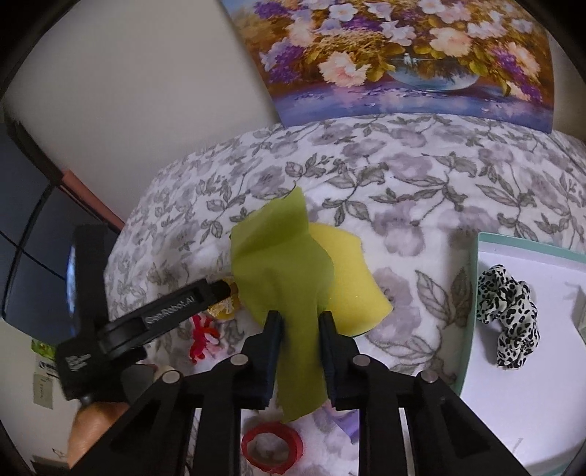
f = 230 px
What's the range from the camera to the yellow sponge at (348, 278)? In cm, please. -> 16.4cm.
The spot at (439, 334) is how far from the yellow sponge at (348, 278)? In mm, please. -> 99mm.
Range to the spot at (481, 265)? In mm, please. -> 163mm.
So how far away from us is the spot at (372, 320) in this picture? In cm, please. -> 15.6cm.
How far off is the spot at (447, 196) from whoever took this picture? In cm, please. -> 21.1cm.
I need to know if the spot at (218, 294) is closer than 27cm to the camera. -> Yes.
